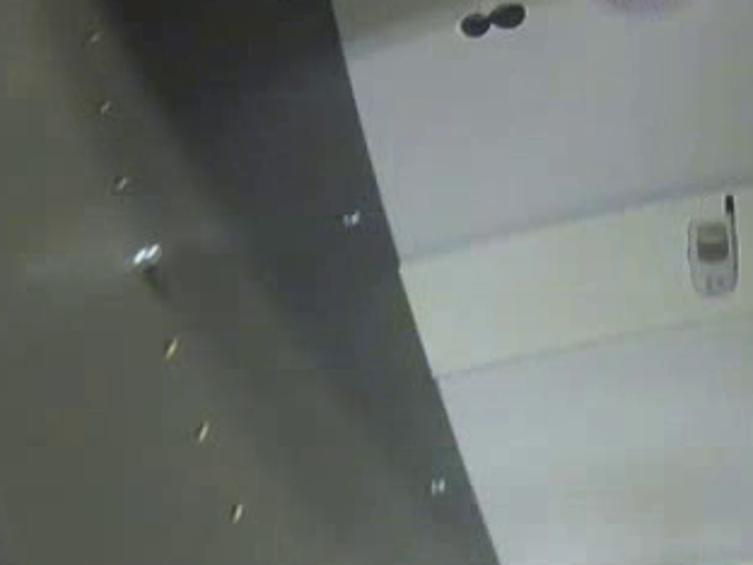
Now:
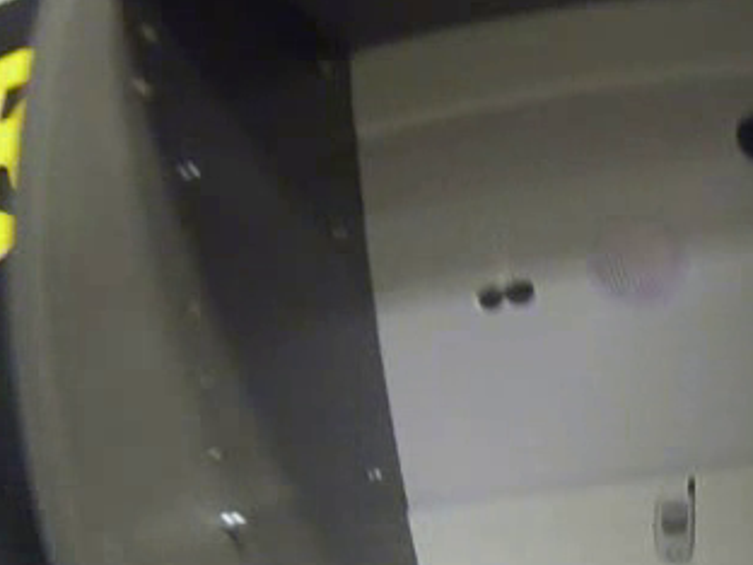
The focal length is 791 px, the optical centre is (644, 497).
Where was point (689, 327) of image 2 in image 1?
[708, 33]
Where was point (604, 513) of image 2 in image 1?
[627, 244]
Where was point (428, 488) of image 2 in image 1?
[420, 236]
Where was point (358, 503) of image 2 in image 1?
[332, 256]
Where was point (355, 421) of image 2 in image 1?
[323, 166]
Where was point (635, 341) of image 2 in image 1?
[647, 52]
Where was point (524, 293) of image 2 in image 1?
[514, 16]
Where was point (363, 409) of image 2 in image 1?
[332, 155]
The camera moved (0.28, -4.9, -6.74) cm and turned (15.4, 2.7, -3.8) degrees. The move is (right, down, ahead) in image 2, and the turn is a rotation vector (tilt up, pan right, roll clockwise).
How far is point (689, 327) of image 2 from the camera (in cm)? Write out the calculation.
Match in image 1: (708, 33)
Lens distortion: too large to triangulate
Estimated depth ≈ 45.3 cm
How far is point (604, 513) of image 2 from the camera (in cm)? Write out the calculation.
Match in image 1: (627, 244)
Lens distortion: too large to triangulate
Estimated depth ≈ 47.7 cm
